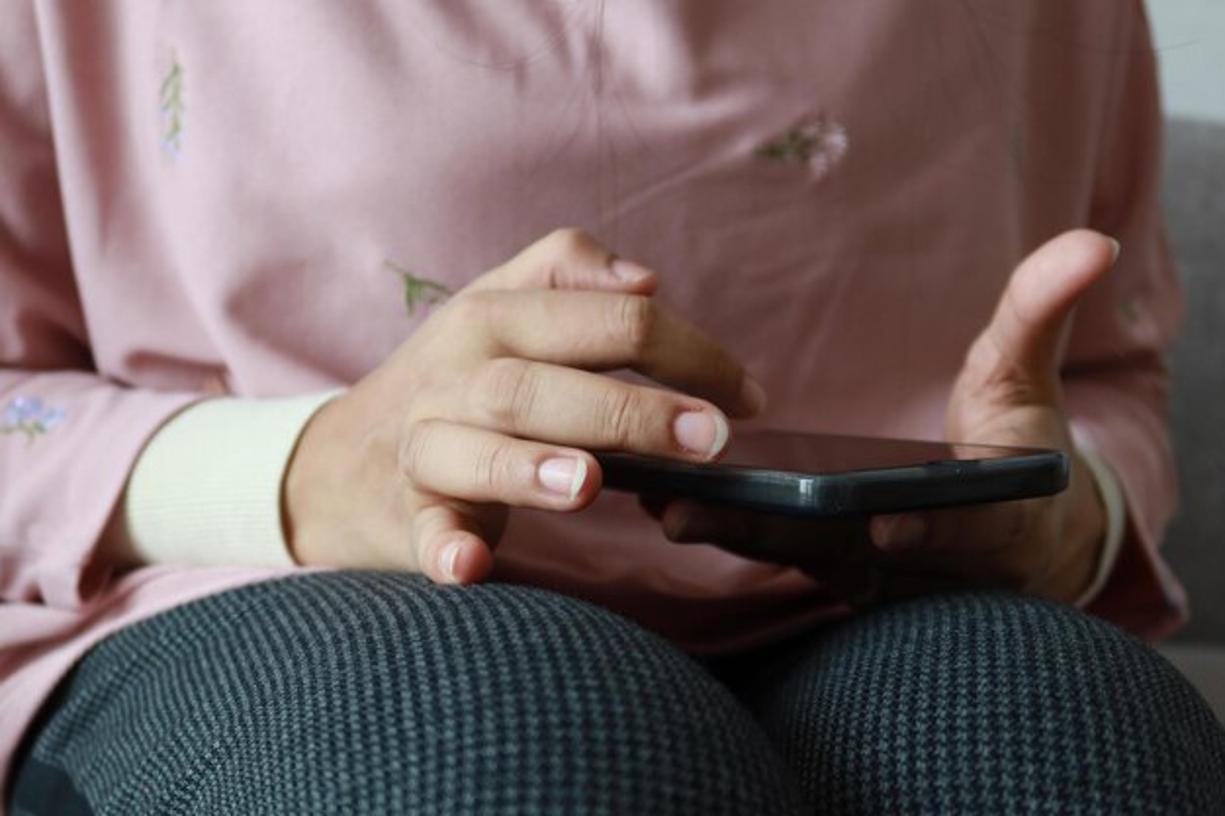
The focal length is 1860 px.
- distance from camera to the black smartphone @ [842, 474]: 19.8 in
